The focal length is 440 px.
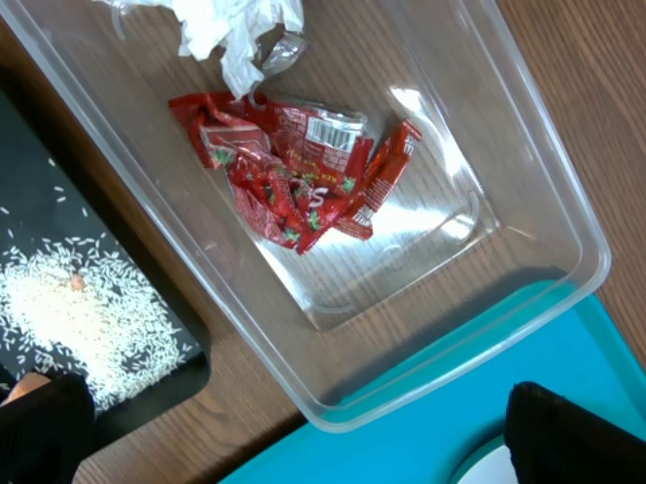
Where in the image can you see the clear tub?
(541,202)

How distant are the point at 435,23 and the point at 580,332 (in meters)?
0.258

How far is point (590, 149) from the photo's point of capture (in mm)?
319

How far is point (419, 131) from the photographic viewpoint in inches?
12.05

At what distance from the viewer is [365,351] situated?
346 millimetres

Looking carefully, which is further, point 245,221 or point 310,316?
point 310,316

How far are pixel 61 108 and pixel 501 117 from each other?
30.1cm

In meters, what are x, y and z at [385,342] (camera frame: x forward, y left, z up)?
(0.345, -0.048, -0.079)

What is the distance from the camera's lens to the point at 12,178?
290 millimetres

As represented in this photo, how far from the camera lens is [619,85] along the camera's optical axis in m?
0.309

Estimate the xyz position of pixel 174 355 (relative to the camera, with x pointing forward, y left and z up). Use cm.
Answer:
(33.2, 11.5, -8.8)

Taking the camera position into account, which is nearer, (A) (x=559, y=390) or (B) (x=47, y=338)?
(B) (x=47, y=338)

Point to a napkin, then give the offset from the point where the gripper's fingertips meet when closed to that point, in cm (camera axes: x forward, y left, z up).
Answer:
(232, 27), offset (13.8, 4.3, 15.0)

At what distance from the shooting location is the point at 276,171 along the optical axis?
0.282 metres

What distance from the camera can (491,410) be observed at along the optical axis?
0.363m

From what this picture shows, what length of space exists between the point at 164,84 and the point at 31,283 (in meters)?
0.175

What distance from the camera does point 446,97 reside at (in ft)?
0.987

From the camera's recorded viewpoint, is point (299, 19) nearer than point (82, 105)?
No

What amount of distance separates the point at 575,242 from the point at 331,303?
6.51 inches
